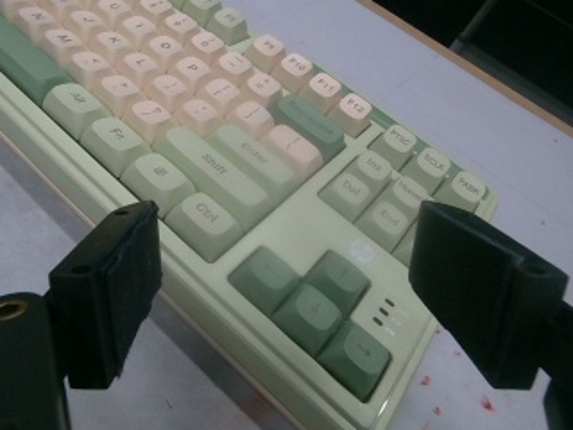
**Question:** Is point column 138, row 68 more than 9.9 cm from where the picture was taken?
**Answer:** Yep

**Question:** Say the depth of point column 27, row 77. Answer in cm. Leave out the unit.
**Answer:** 14.5

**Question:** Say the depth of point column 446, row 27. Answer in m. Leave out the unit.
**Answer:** 1.509

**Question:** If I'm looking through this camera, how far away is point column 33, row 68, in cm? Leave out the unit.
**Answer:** 14.6

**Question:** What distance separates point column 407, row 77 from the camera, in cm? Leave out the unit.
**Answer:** 33.7

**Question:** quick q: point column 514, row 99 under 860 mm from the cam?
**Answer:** Yep

